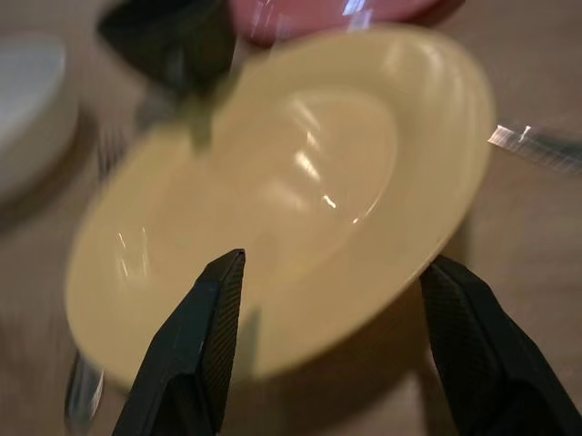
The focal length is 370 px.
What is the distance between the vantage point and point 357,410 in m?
0.12

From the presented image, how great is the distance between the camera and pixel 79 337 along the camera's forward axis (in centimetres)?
13.8

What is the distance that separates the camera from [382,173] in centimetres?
14.1

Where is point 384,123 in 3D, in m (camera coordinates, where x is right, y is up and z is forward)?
(0.039, 0.036, 0.150)

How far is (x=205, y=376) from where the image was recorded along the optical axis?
6.8 centimetres

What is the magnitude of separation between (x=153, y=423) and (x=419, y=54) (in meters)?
0.14

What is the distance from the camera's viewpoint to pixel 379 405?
0.382ft

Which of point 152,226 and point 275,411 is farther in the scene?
point 152,226

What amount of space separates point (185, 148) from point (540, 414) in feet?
0.61

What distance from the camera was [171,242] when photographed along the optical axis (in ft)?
0.60

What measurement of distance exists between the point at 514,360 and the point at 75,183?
26.1 cm

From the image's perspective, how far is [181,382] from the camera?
0.06m

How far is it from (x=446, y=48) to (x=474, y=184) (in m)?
0.06

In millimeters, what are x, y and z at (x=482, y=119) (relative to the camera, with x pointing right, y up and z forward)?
(57, 27, 108)

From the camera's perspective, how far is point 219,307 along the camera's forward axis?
78mm

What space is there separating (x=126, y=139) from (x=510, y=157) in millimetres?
228

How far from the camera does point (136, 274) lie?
0.17m

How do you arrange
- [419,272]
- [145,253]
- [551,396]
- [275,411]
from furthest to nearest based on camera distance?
[145,253], [275,411], [419,272], [551,396]

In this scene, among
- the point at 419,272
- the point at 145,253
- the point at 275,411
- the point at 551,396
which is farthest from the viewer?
the point at 145,253

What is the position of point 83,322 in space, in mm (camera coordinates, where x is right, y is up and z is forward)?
(-82, -44, 149)

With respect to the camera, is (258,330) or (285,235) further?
(285,235)

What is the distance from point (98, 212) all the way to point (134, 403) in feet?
0.49

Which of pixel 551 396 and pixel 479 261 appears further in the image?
pixel 479 261
